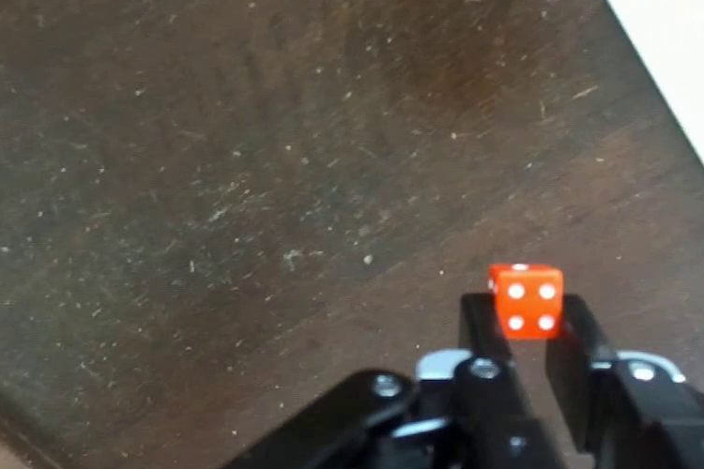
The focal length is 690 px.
> How wide is the small orange-red die where the fingers would close on it? Give it in inches. Format: JSON
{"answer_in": 0.6}
